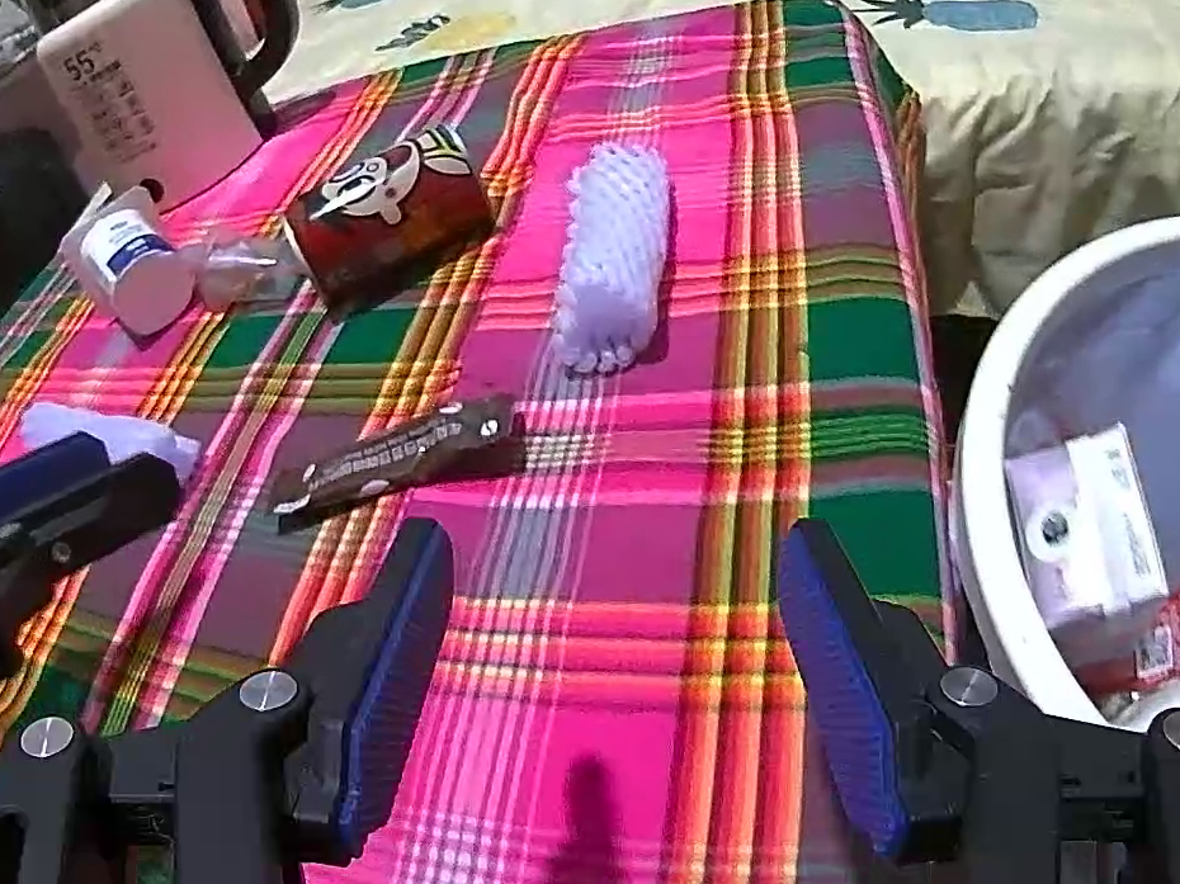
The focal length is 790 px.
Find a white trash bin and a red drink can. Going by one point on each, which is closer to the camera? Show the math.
White trash bin: at (1080, 286), depth ~ 22.9 cm
Red drink can: at (404, 204), depth ~ 31.4 cm
Compare the depths: 22.9 < 31.4
Answer: white trash bin
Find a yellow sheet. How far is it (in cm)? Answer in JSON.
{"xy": [1143, 97], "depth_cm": 45.1}
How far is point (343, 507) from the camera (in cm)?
24.7
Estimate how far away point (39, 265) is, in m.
0.890
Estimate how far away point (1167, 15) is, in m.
0.511
